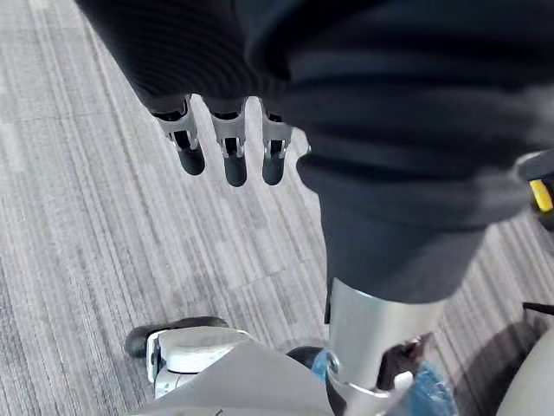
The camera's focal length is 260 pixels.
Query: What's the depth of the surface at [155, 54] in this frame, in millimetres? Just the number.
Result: 64
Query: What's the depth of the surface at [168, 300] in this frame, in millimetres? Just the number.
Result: 501
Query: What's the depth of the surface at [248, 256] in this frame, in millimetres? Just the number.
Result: 575
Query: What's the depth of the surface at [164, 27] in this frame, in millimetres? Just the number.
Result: 55
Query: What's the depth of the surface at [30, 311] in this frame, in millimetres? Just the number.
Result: 431
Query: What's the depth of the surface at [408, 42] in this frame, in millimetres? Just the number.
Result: 41
